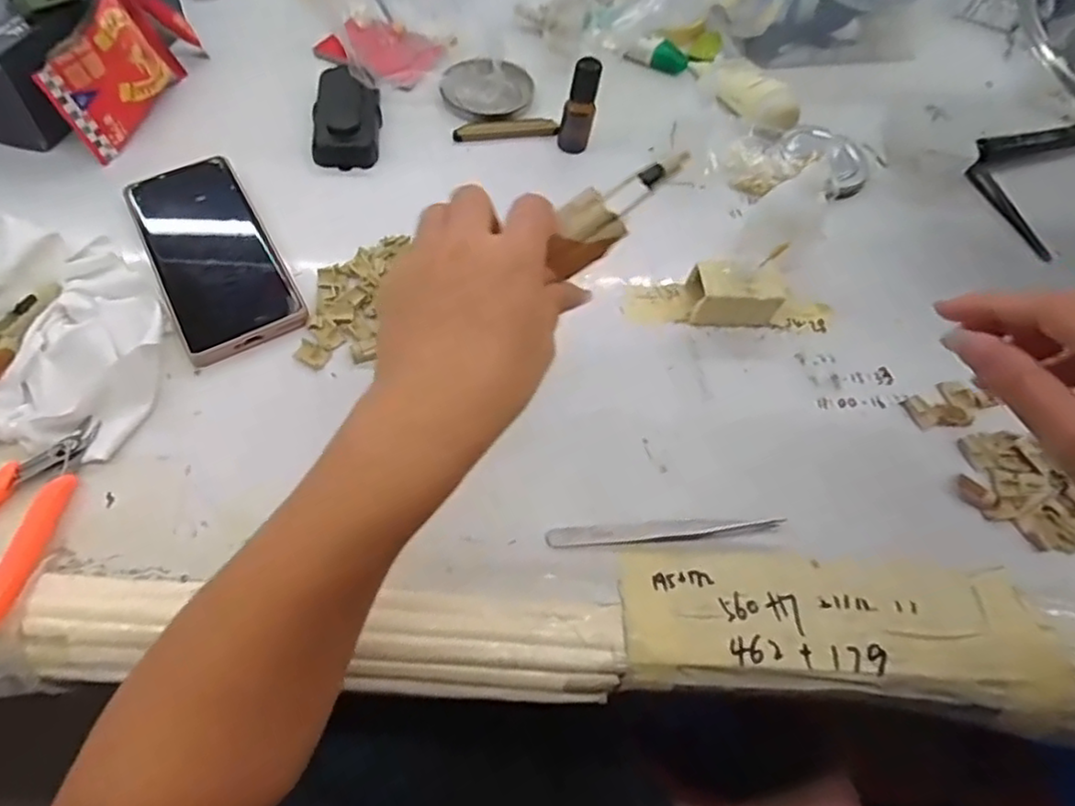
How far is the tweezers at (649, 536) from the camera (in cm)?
35.3
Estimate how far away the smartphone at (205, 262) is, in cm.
44.1
